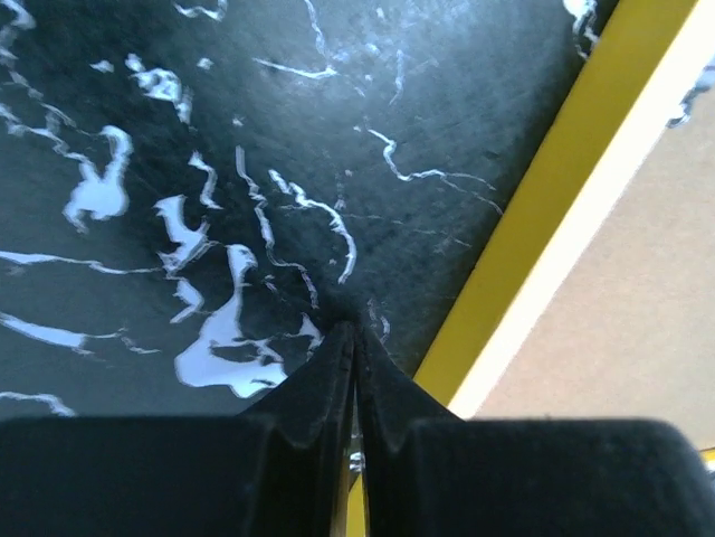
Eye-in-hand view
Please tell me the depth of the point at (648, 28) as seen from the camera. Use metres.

0.111

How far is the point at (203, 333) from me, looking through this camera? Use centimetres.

13.0

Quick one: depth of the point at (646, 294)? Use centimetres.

19.9

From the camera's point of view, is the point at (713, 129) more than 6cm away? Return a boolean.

true

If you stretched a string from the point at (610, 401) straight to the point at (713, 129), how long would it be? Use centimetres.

14.6

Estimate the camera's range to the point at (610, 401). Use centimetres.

24.6

